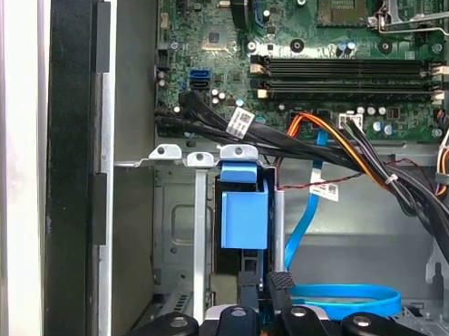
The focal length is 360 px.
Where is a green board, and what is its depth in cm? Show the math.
Pixel: (200, 37)
Opposite edges: (160, 26), (442, 37)
Size in pixels = √((442 - 160)² + (37 - 26)²) = 282 px
Real size ≈ 24.2 cm
Distance from the camera = focal length × real size / size in pixels = 360 × 24.2 / 282 = 30.9 cm
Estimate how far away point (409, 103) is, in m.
0.305
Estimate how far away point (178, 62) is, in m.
0.312
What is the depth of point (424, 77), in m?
0.294
